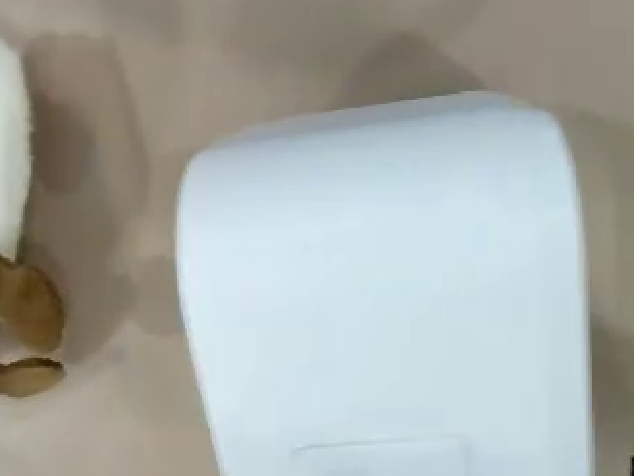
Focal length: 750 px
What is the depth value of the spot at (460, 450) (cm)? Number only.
8.2
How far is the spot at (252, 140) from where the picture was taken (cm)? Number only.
8.8
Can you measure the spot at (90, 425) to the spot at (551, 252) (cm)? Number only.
14.5
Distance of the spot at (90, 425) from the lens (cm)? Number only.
18.5
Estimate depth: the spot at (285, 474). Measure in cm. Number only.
8.7
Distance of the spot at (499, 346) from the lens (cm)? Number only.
7.8
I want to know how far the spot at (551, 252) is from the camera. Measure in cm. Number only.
7.5
